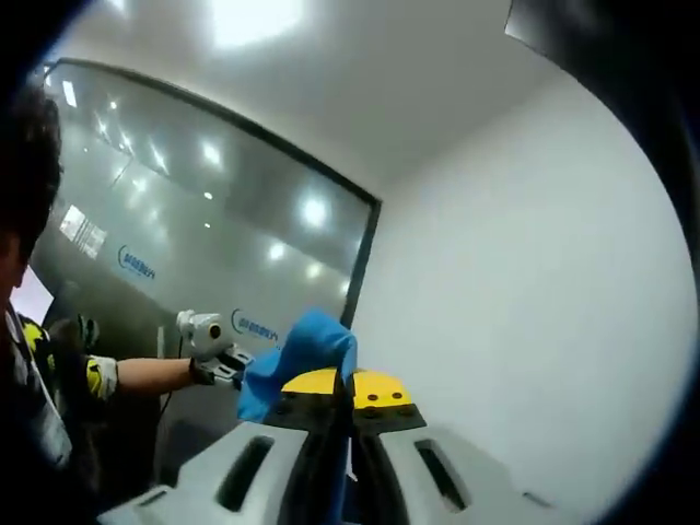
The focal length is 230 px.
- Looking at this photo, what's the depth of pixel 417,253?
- approximately 101 cm
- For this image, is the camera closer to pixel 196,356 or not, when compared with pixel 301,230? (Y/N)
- Y
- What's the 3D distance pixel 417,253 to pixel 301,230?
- approximately 61 cm
